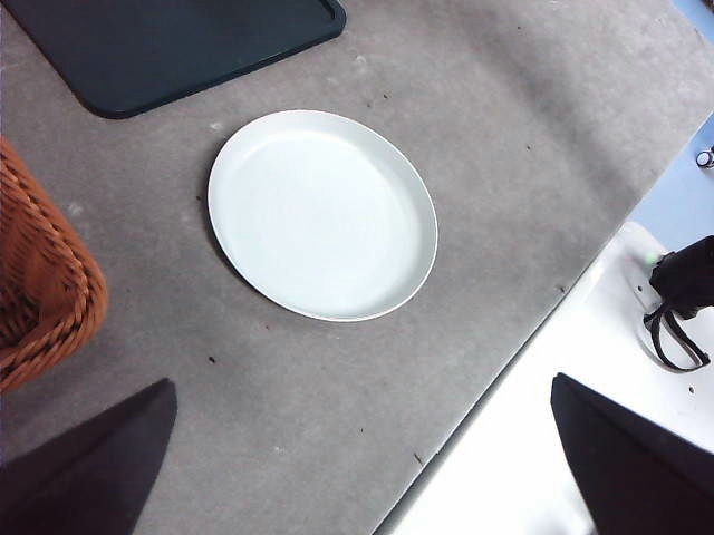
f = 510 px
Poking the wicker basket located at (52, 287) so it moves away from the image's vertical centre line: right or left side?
Right

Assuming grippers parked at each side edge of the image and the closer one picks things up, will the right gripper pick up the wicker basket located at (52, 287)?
No

